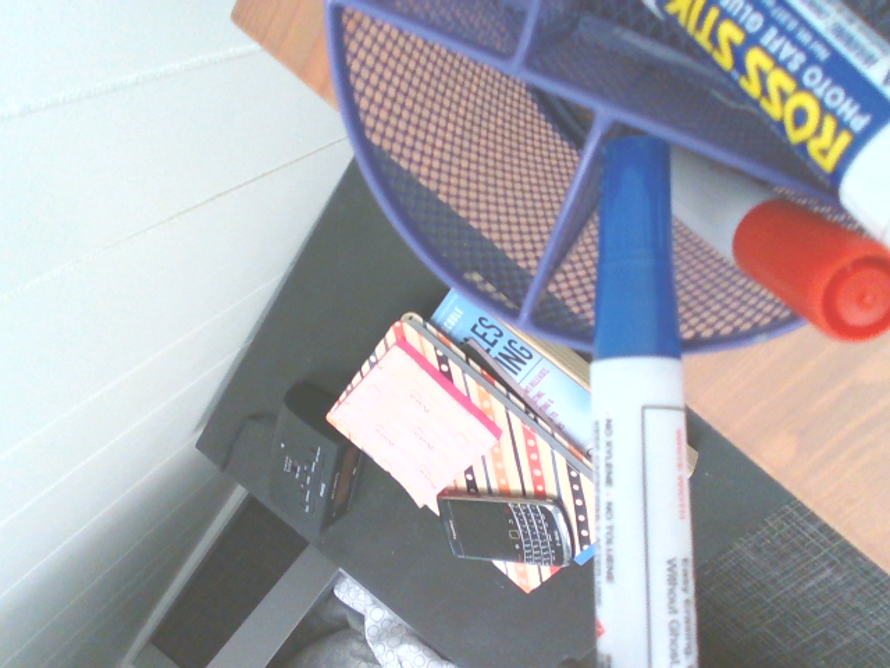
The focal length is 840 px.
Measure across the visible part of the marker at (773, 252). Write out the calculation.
Actual size ≈ 1.4 cm
Endpoints: (759, 281), (797, 205)
Apparent size = √((797 − 759)² + (281 − 205)²) = 85 px
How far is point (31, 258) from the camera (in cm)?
33.8
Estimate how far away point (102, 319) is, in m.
0.442
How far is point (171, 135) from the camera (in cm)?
36.5
